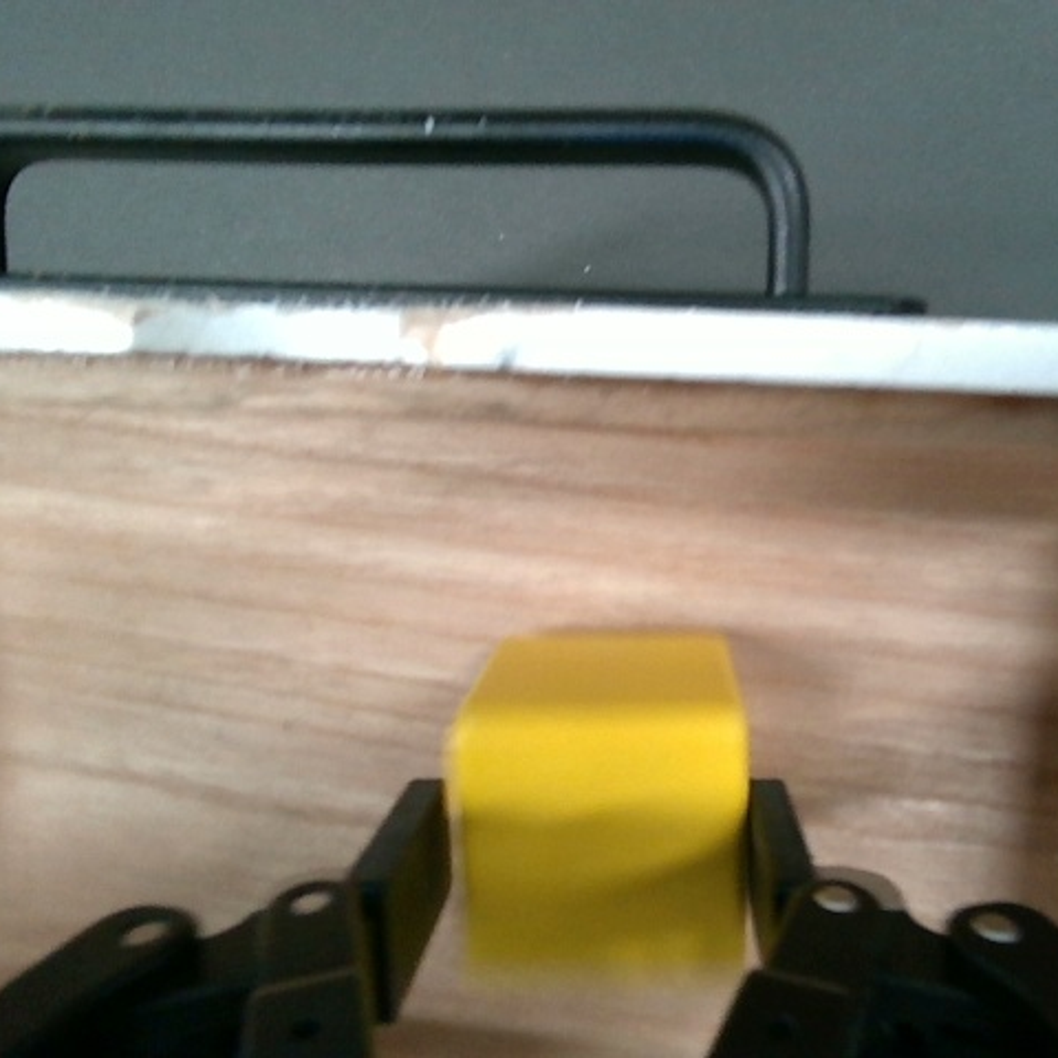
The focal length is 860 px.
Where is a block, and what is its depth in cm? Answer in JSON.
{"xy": [596, 748], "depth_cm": 14.4}
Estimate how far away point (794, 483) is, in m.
0.18
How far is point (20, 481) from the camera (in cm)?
19.6
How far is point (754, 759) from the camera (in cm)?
19.5
